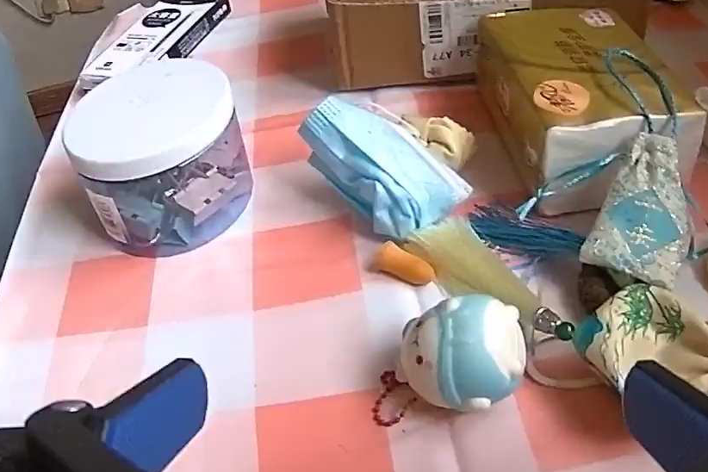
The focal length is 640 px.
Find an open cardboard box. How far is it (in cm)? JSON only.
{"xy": [423, 23], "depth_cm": 40.7}
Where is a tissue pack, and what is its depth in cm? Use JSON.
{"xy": [574, 93], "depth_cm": 32.5}
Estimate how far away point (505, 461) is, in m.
0.240
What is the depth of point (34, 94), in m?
1.405
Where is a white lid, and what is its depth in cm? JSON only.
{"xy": [155, 159], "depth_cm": 30.0}
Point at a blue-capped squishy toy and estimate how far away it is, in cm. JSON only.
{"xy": [468, 352], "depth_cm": 23.4}
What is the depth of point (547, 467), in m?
0.237
